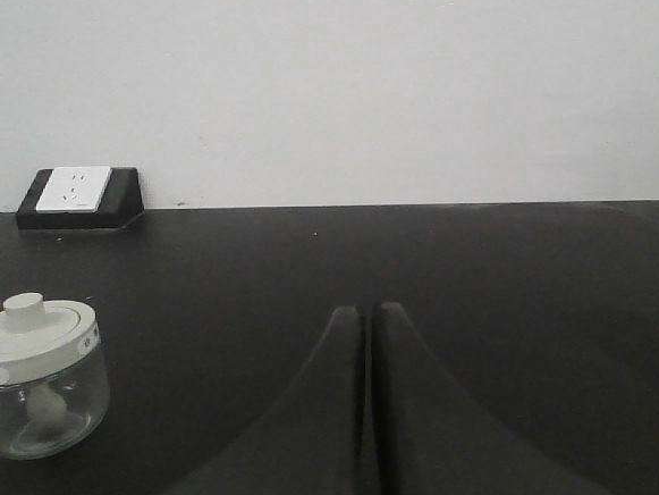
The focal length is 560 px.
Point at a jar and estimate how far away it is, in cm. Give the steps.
Pixel: (53, 383)
Edge pixels: (54, 301), (54, 453)
Apparent span = 453 - 301 = 152 px
Real span ~ 10.3 cm
Depth = focal length * real span / apparent span = 560 * 10.3 / 152 = 37.9 cm
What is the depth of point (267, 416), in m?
0.077
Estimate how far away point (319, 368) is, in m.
0.089
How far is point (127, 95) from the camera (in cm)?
84.5
